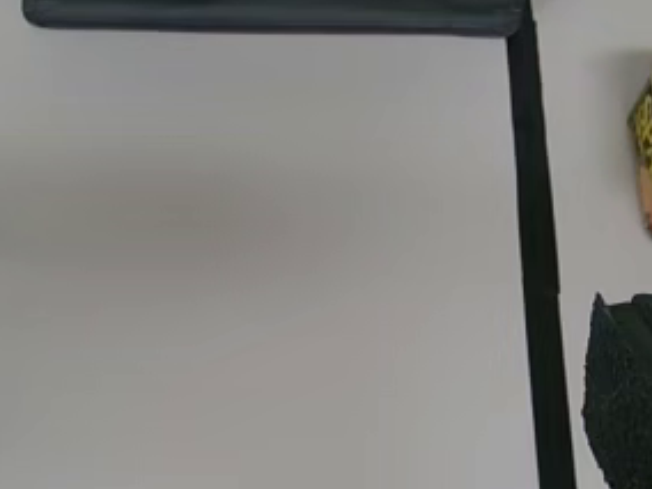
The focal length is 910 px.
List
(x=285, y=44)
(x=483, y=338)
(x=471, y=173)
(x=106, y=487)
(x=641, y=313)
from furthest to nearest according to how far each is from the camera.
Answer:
1. (x=285, y=44)
2. (x=471, y=173)
3. (x=483, y=338)
4. (x=106, y=487)
5. (x=641, y=313)

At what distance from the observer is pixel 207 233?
484 mm

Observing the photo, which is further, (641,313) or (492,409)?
(492,409)

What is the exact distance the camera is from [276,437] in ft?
1.425

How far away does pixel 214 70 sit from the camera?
53.0 centimetres

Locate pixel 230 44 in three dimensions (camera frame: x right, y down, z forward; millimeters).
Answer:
(-56, -118, 538)

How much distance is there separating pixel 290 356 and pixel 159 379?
0.215 feet

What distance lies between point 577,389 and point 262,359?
157mm

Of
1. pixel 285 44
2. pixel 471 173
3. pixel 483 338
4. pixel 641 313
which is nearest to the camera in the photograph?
pixel 641 313

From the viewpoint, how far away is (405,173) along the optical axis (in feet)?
1.637

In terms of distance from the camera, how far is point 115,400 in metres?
0.443

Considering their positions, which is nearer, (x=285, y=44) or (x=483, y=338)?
(x=483, y=338)

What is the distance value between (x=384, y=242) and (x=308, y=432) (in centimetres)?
11.0

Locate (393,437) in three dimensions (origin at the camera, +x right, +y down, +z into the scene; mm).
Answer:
(33, 93, 434)

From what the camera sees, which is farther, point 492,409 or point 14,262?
point 14,262

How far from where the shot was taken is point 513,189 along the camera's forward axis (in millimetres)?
495

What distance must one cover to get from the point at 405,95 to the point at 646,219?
0.151 metres

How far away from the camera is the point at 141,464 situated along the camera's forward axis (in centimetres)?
42.9

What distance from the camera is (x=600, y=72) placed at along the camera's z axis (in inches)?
20.83

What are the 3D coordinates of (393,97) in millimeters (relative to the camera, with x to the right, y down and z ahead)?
(39, -84, 521)

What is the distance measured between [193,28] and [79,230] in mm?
144

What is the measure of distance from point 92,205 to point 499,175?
0.730ft

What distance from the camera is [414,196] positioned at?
0.492 meters
